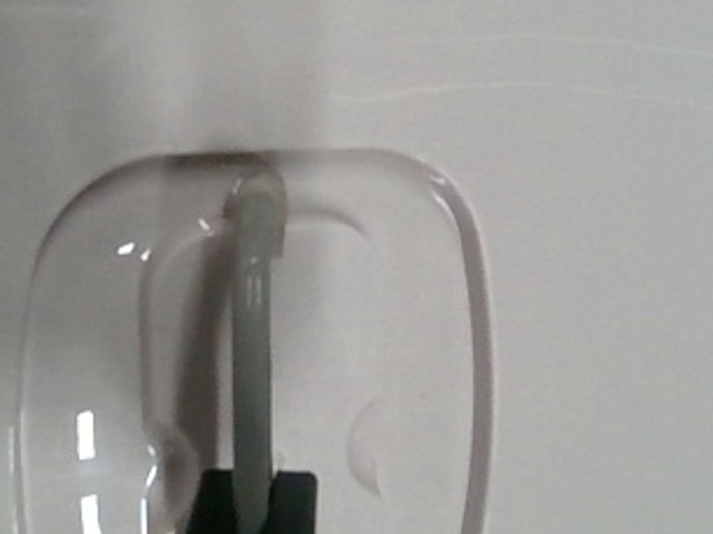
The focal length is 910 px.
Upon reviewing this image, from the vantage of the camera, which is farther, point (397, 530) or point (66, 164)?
point (397, 530)

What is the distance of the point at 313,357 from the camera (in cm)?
19.3

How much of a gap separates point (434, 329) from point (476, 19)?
0.221ft

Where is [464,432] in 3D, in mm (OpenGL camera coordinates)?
(25, -38, -211)

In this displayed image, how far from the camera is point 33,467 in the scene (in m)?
0.178

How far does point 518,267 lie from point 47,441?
10.7 cm

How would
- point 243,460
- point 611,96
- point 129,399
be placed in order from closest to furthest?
point 243,460, point 129,399, point 611,96

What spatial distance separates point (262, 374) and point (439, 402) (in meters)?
0.063

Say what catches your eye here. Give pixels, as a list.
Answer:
- clear handle (257,276)

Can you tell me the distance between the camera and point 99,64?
6.47 inches

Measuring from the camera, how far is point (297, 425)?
7.66 inches

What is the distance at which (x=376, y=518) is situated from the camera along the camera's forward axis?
0.207m

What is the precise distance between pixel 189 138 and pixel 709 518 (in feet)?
0.549

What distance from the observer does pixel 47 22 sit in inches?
6.29

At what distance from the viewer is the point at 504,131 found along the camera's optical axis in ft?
0.640

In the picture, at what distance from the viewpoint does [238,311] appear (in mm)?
160

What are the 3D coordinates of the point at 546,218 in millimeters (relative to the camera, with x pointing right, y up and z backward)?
(42, 11, -204)

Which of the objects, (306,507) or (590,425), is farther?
(590,425)
